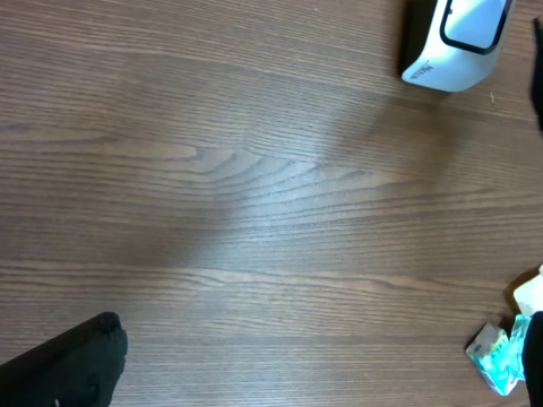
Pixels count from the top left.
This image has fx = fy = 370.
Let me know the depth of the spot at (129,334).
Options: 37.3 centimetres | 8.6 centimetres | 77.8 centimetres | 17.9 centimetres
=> 37.3 centimetres
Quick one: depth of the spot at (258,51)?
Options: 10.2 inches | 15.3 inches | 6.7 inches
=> 15.3 inches
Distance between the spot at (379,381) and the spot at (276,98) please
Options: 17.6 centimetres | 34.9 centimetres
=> 34.9 centimetres
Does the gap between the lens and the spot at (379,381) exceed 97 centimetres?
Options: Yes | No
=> No
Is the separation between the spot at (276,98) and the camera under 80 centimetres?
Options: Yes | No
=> Yes
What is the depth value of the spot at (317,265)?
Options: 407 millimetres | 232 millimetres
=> 407 millimetres
